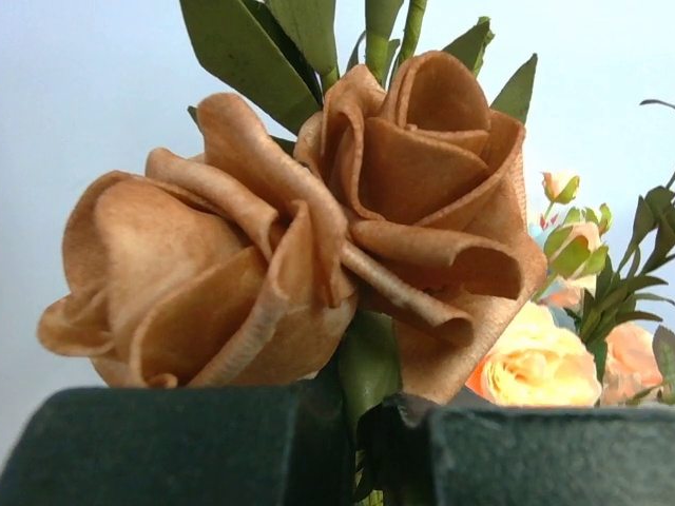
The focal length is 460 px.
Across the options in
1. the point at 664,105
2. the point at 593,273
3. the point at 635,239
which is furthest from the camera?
the point at 664,105

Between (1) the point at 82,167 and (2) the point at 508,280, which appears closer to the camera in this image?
(2) the point at 508,280

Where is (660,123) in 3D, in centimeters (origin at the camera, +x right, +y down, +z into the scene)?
(32.3, -12.9, 42.7)

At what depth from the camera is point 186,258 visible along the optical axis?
0.238ft

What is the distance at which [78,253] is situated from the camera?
0.251ft

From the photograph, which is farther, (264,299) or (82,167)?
(82,167)

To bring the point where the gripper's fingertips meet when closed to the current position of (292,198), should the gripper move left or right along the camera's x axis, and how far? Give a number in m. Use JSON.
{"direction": "left", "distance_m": 0.019}

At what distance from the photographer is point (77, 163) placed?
1.194 ft

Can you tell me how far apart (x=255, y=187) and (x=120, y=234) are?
22 mm

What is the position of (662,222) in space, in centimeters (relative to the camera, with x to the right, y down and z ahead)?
(18.1, -1.7, 23.8)

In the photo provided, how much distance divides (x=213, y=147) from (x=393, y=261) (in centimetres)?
3.9

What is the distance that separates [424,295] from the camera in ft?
0.243

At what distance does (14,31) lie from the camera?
1.068 ft

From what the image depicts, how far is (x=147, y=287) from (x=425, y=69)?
58 millimetres

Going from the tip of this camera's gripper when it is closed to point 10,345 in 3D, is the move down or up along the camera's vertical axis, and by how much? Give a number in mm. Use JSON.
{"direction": "down", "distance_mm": 60}

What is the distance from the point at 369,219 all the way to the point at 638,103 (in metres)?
0.464

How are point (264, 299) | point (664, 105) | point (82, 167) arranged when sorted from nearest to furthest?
point (264, 299) → point (82, 167) → point (664, 105)

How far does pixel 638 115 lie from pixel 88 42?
1.571ft

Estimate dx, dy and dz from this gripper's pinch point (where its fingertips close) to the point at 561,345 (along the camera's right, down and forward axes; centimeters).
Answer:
(8.5, 2.1, 4.1)

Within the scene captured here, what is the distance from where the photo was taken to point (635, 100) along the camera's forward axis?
41.5 centimetres

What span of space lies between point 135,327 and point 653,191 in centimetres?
27.1

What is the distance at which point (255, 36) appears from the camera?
3.76 inches

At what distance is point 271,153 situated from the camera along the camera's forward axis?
78mm

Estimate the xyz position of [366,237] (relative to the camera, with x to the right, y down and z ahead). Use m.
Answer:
(0.005, -0.003, 0.076)

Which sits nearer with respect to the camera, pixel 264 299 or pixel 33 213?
pixel 264 299

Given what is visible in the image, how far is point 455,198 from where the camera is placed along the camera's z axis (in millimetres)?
78

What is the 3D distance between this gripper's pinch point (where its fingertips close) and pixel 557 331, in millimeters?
98
